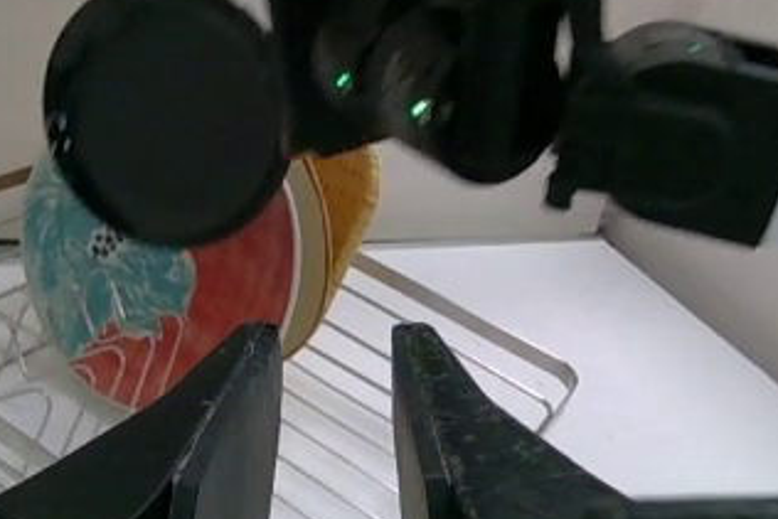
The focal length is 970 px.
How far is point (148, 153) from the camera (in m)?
0.428
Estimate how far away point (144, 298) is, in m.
0.621
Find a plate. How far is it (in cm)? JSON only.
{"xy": [134, 311], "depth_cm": 62.4}
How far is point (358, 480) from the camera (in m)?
0.655
